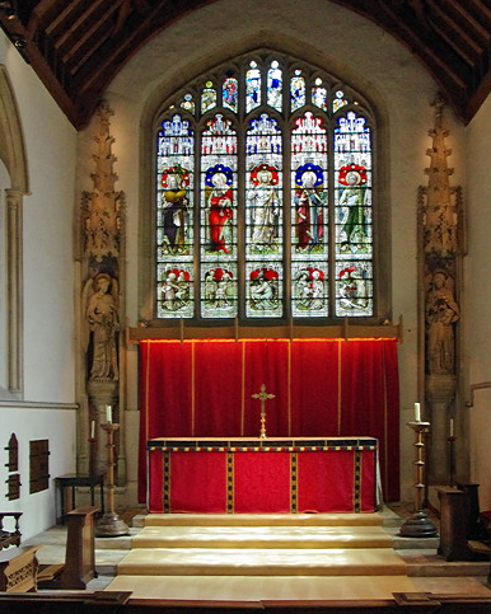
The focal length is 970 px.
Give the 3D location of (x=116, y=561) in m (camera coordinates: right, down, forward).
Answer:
(-1.23, 2.42, 9.27)

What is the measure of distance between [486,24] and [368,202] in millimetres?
3055

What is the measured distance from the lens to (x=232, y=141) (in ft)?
44.4

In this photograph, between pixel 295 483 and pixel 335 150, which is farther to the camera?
pixel 335 150

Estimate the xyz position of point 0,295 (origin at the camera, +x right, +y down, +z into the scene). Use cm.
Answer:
(-259, -12, 1032)

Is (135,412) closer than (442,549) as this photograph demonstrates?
No

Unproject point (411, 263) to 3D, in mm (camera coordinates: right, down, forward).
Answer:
(2195, -572, 12838)

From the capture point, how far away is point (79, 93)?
508 inches

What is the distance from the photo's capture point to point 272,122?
1359 cm

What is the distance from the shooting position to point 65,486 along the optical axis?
459 inches

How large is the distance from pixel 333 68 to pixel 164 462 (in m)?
6.02

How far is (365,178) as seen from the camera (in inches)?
527

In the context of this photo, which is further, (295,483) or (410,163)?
(410,163)

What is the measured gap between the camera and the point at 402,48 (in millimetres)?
13169

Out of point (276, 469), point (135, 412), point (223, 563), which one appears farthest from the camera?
point (135, 412)

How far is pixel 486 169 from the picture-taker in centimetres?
1177

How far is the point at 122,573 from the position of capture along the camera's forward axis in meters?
9.01

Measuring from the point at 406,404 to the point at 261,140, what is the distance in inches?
163

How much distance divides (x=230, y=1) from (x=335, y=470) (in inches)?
263

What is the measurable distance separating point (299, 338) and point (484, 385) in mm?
2477

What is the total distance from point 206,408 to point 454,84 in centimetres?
536

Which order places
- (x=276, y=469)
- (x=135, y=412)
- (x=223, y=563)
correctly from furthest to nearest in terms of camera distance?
1. (x=135, y=412)
2. (x=276, y=469)
3. (x=223, y=563)

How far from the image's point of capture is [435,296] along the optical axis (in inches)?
500
